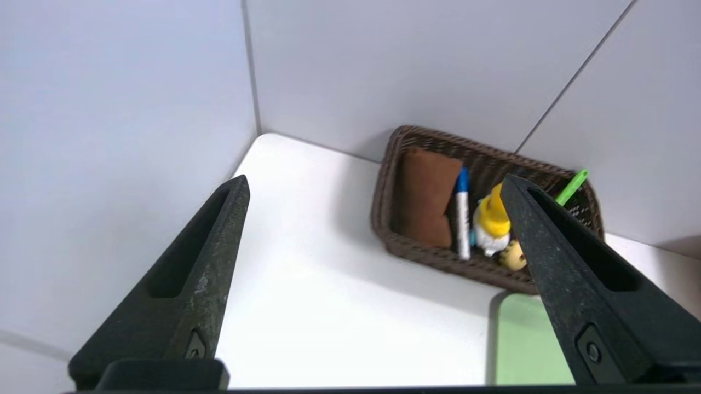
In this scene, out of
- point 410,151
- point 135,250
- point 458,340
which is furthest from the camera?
point 410,151

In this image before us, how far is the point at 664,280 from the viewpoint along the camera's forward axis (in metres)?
0.541

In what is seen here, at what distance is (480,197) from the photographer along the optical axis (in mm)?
566

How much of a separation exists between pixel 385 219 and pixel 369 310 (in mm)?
129

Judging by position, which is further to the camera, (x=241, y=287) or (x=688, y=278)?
(x=688, y=278)

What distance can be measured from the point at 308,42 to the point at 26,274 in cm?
38.1

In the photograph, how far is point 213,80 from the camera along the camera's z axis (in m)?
0.433

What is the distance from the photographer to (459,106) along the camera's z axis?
48.2cm

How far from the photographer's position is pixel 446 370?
43.5 centimetres

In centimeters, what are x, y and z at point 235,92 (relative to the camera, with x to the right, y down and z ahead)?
(-15.8, -14.4, 49.7)

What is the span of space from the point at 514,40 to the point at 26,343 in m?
0.539

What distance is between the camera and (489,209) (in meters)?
0.491

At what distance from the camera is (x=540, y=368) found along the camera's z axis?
44.6 cm

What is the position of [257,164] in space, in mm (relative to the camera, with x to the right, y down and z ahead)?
(-149, -50, 586)

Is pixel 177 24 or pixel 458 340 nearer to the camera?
pixel 177 24

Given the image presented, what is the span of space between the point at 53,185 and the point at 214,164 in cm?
24.3

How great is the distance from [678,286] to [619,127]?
30.2 cm

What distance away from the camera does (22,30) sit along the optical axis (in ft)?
0.698

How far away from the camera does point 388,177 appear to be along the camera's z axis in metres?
0.465

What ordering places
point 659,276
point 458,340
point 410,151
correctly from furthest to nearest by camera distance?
point 659,276
point 410,151
point 458,340

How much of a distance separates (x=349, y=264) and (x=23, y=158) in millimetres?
368

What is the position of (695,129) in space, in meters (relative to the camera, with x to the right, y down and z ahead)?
(0.404, -0.076, 0.407)

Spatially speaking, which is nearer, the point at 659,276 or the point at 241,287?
the point at 241,287
